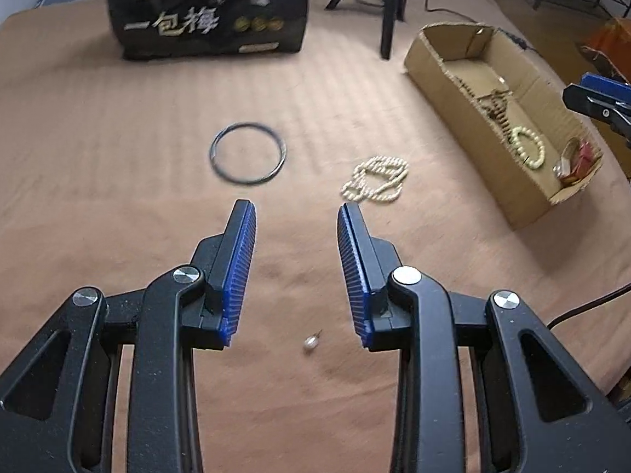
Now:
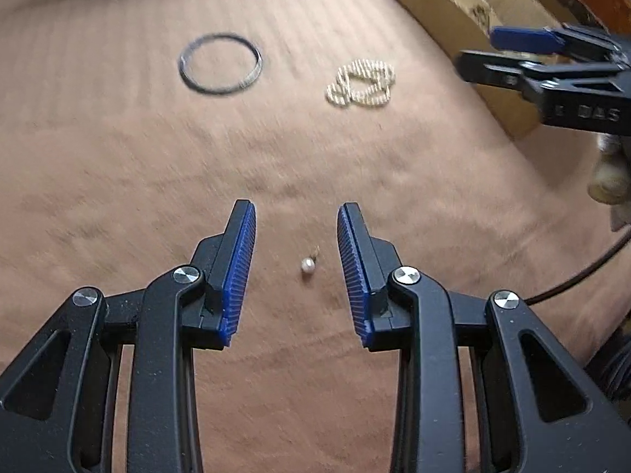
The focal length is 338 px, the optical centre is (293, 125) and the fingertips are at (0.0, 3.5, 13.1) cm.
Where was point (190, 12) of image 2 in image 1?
[221, 97]
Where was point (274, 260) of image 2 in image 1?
[281, 336]
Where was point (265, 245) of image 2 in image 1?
[275, 323]
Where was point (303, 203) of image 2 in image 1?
[312, 290]
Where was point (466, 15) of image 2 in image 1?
[477, 110]
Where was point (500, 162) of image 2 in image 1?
[499, 252]
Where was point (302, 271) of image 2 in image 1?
[305, 347]
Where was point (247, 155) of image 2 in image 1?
[266, 244]
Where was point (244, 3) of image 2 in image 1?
[272, 90]
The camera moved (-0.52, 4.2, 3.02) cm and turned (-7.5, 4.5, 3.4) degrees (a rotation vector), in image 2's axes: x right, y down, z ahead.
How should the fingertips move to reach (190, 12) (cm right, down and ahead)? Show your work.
In image 1: (221, 97)
Lens distortion: too large to triangulate
Depth ≈ 31.7 cm
Right of the camera ≈ -10.5 cm
Down from the camera ≈ -11.5 cm
From the fingertips = (right, down, depth) - fingertips = (-10.5, -11.5, 31.7) - (0.0, 3.5, 13.1) = (-10.5, -15.0, 18.6) cm
Would closing now pinch that exact spot? no
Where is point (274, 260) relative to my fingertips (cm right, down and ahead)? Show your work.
In image 1: (281, 336)
Lens distortion: too large to triangulate
Depth ≈ 20.5 cm
Right of the camera ≈ -1.3 cm
Down from the camera ≈ 8.7 cm
From the fingertips = (right, down, depth) - fingertips = (-1.3, 8.7, 20.5) - (0.0, 3.5, 13.1) = (-1.3, 5.2, 7.4) cm
Would closing now pinch that exact spot? no
